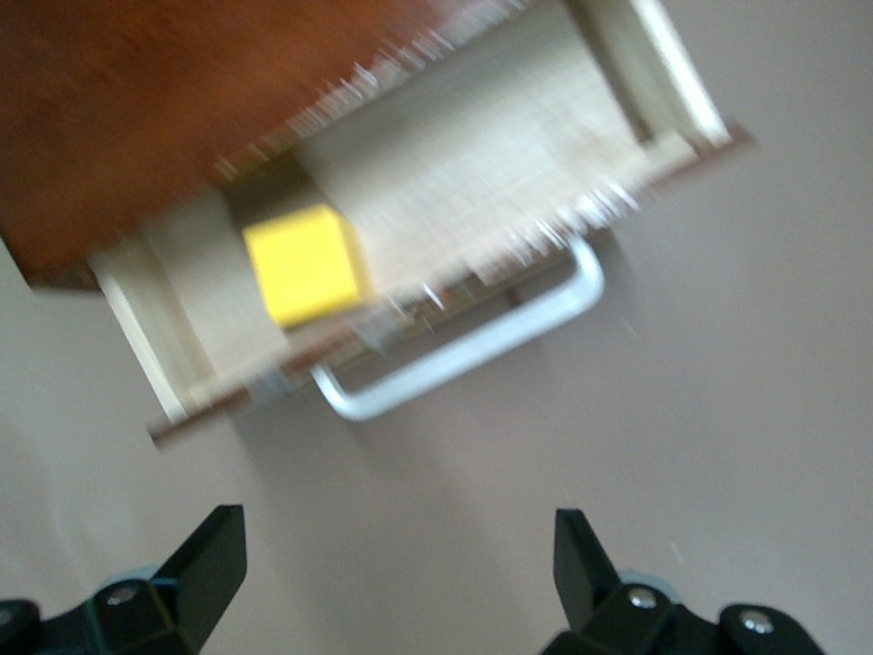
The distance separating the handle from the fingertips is 14.6 centimeters.
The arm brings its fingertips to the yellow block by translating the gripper 6.0 centimeters to the left, 8.6 centimeters up and 12.8 centimeters forward.
